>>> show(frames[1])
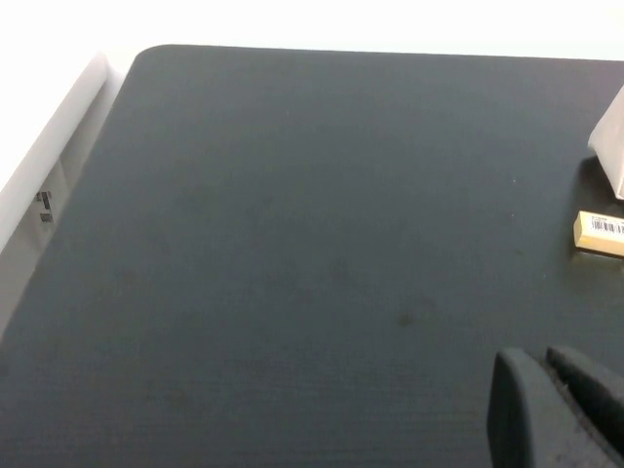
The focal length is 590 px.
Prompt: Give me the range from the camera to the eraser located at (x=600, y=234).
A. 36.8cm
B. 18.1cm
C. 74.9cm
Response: A. 36.8cm

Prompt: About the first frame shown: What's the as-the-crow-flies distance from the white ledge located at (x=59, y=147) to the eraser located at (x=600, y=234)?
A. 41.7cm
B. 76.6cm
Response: A. 41.7cm

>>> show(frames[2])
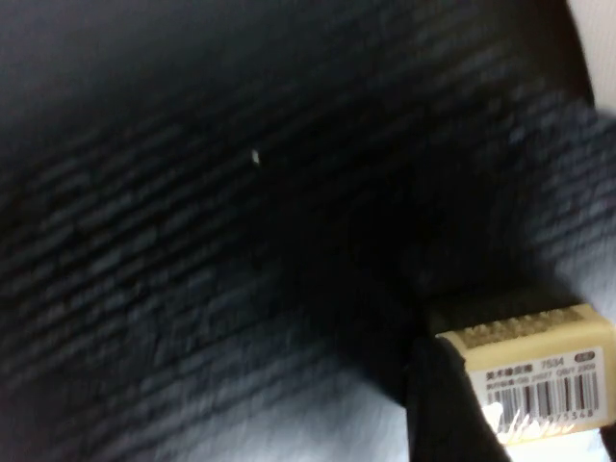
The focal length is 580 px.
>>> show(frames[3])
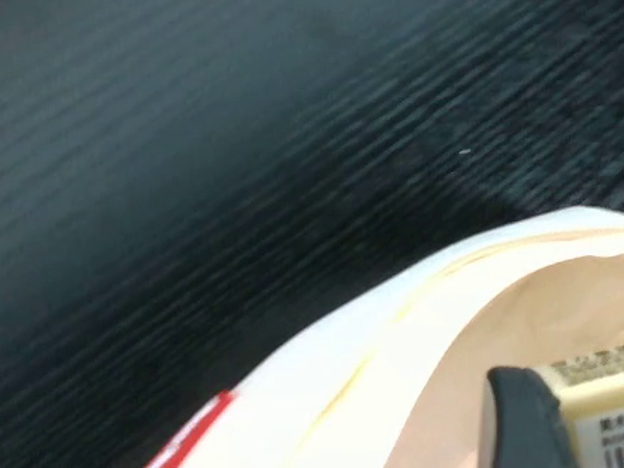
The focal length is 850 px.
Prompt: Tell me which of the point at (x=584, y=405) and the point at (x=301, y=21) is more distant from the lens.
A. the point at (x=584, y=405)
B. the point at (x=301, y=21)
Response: B. the point at (x=301, y=21)

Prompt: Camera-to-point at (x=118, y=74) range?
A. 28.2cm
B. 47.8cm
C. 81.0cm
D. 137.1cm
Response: A. 28.2cm

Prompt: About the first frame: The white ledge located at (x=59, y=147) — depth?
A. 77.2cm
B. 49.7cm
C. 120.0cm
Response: B. 49.7cm

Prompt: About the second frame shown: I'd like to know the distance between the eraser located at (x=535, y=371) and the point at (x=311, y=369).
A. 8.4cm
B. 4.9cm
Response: B. 4.9cm

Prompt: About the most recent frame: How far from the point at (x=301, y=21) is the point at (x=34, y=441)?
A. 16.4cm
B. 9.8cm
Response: A. 16.4cm

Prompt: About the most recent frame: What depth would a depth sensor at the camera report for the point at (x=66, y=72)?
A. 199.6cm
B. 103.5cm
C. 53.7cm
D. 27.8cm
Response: D. 27.8cm

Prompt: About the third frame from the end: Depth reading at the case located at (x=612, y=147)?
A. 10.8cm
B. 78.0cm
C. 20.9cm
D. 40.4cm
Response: D. 40.4cm

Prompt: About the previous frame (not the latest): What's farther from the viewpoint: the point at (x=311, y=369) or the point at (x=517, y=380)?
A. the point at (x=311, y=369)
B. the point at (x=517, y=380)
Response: A. the point at (x=311, y=369)

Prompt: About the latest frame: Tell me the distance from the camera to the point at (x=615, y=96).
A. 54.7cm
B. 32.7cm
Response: B. 32.7cm

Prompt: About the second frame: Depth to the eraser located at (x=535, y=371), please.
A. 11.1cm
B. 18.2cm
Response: A. 11.1cm

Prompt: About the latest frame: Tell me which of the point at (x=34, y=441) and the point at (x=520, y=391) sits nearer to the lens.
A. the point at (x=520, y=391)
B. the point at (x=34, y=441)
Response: A. the point at (x=520, y=391)

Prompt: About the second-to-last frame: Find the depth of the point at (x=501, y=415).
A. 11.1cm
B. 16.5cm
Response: A. 11.1cm

